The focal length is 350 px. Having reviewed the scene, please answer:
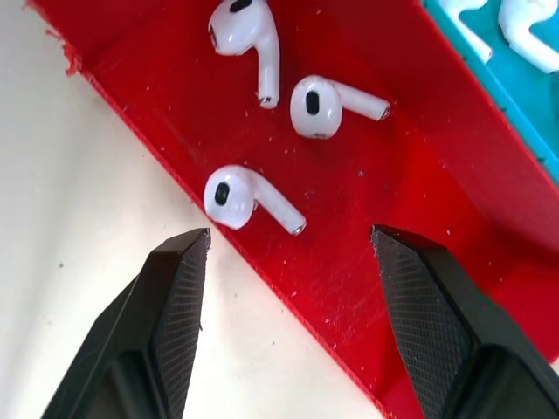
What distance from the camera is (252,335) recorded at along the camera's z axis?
0.380 feet

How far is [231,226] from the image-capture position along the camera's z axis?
4.09 inches

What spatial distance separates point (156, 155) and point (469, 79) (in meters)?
0.089

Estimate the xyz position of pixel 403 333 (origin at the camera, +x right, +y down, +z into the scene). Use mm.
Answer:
(32, 30, 85)

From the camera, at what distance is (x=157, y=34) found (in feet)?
0.350

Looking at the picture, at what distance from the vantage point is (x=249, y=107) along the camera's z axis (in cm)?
11.2

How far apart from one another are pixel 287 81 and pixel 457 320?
0.086 metres

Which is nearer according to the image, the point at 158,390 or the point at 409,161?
the point at 158,390

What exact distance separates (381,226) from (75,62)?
105 mm

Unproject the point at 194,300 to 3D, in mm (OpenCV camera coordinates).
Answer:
(-22, 24, 92)

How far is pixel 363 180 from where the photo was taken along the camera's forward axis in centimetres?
11.7

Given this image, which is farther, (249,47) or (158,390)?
(249,47)

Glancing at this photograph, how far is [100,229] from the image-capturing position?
0.110 m

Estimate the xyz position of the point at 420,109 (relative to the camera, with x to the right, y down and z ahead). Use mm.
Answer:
(47, -33, 111)

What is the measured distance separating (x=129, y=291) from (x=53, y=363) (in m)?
0.065

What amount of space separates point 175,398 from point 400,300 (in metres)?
0.058

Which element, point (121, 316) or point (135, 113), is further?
point (135, 113)

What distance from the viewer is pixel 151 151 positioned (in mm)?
108

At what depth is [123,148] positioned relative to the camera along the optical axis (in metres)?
0.109

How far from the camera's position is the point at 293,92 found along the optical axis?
0.351 feet
